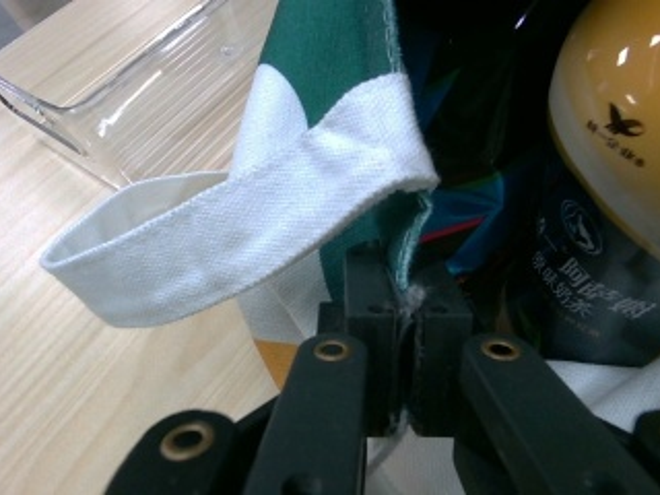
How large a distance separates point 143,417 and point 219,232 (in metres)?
0.14

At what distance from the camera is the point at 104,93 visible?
19.6cm

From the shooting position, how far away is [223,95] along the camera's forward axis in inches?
11.21

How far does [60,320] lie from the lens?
0.23m

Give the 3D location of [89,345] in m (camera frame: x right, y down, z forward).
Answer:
(-0.112, 0.046, 0.214)

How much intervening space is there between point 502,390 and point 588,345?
5.1 cm

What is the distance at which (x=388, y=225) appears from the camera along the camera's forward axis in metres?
0.10

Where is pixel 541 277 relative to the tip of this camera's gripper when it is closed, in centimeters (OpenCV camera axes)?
(4.0, 0.6, 0.4)

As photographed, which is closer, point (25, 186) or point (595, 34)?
point (595, 34)

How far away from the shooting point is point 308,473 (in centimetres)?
4.9

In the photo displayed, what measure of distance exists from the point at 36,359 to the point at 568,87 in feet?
0.79

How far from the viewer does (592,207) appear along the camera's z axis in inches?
3.18

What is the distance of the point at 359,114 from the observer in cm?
7.6

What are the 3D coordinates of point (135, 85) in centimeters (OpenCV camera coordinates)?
(-8.9, -7.4, 20.9)

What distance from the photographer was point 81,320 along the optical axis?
223mm

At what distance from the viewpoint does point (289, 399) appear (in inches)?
2.39

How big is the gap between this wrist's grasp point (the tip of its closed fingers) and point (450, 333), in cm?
3.7

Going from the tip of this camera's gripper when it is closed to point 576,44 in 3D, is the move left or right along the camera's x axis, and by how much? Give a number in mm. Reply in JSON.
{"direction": "right", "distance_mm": 28}

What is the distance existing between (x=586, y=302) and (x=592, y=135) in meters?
0.05

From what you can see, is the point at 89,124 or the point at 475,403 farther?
the point at 89,124

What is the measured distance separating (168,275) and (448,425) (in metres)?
0.06

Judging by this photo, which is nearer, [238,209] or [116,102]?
[238,209]

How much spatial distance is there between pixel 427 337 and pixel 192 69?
0.21m

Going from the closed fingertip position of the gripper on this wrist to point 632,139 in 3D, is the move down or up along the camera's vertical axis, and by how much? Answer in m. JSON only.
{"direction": "up", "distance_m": 0.019}

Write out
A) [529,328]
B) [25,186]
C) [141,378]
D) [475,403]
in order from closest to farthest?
[475,403]
[529,328]
[141,378]
[25,186]

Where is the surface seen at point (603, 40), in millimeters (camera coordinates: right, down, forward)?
(44, -34, 70)

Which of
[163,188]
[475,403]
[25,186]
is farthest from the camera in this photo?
[25,186]
